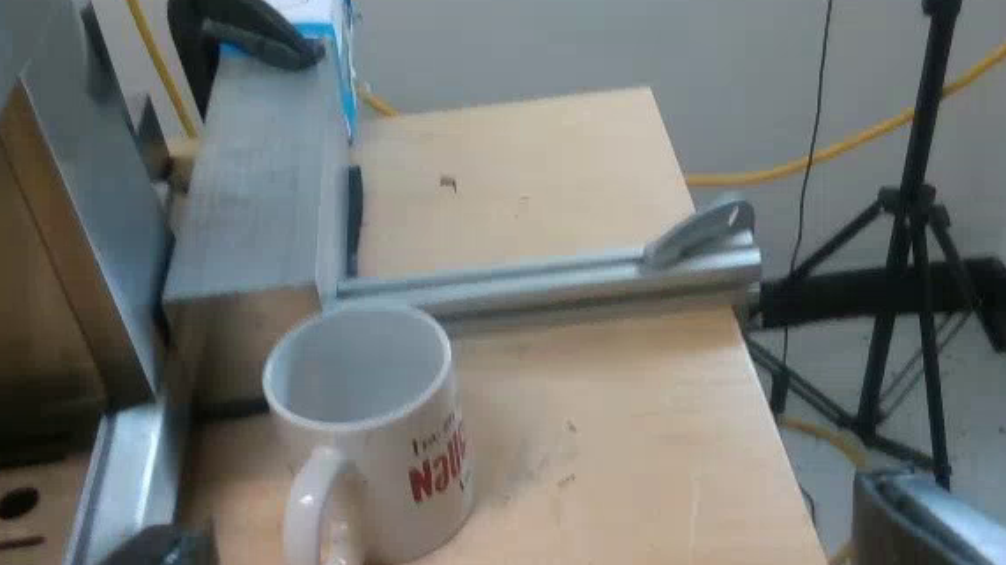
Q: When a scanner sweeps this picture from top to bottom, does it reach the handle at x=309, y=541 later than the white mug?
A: yes
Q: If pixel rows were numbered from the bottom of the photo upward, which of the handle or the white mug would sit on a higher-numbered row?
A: the white mug
